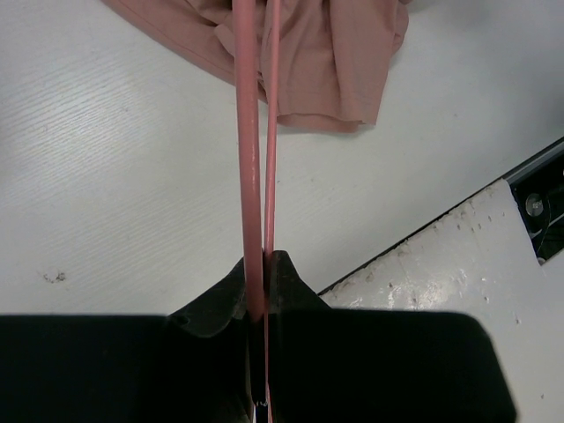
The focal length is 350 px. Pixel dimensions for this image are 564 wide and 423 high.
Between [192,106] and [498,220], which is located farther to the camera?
[498,220]

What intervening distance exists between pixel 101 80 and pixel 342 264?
0.940 feet

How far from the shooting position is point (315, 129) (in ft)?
1.149

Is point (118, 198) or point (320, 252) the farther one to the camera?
point (320, 252)

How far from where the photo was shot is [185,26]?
307 mm

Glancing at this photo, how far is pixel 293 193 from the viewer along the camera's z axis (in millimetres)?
347

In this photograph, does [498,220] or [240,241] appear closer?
[240,241]

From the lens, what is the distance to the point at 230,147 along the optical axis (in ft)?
1.079

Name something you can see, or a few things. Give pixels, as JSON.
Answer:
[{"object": "hanger", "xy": [250, 132]}]

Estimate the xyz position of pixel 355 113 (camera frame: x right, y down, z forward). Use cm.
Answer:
(7.3, -9.8, 32.6)

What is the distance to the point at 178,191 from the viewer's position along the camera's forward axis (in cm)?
31.8

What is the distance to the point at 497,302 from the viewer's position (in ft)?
1.376

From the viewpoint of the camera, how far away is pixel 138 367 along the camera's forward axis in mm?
32

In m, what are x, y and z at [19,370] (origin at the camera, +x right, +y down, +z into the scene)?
(-0.024, 0.014, 0.031)

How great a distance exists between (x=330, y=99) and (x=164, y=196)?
7.00 inches

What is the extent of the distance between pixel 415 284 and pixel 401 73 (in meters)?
0.234

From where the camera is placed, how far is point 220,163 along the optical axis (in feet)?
1.073

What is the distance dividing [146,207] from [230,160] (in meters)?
0.088
